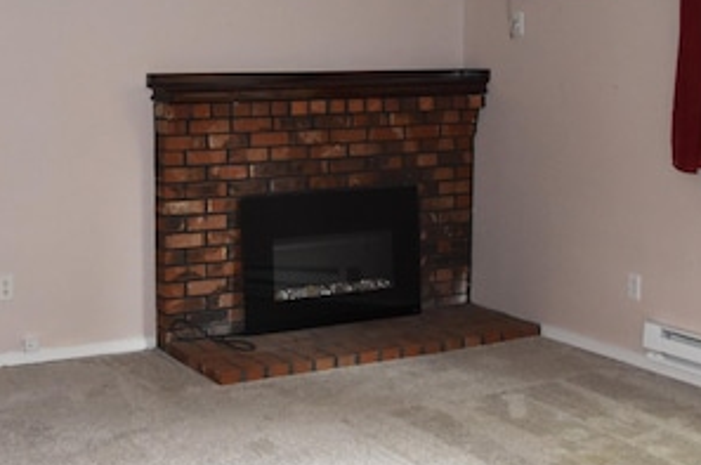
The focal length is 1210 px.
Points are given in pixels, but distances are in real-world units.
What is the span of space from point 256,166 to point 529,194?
1.35 m

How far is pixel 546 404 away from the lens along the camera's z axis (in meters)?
4.85

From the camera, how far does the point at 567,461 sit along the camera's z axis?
167 inches

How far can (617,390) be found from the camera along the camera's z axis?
16.5 feet

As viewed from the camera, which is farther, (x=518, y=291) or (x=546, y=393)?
(x=518, y=291)

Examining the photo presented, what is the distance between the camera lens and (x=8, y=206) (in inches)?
204

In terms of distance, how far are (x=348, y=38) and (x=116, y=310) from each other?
1.73 meters

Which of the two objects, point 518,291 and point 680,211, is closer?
point 680,211

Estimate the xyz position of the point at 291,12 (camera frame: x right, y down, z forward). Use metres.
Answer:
(-0.28, -1.06, 5.73)

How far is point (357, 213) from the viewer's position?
5.89m

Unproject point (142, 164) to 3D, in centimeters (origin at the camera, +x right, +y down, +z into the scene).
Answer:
(-95, -31, 547)

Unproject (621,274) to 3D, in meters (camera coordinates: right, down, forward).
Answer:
(1.20, 0.18, 5.46)

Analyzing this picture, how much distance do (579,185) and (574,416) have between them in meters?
1.32

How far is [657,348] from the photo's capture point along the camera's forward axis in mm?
5256

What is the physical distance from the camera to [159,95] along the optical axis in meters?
5.34

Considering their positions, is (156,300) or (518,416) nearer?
(518,416)

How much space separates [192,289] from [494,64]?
1.90 m

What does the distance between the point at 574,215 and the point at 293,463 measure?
6.95ft

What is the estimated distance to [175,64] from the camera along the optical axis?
5.47m

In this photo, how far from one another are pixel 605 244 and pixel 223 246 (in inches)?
68.4

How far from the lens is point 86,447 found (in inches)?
169
